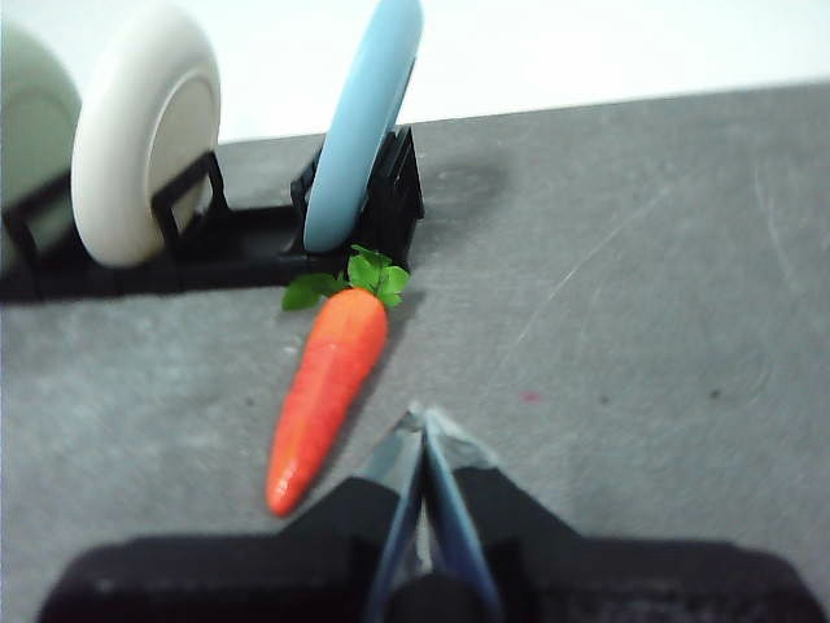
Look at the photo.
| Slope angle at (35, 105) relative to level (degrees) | 66 degrees |
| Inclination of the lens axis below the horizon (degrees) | 33 degrees |
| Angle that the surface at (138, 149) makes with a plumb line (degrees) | 21 degrees |
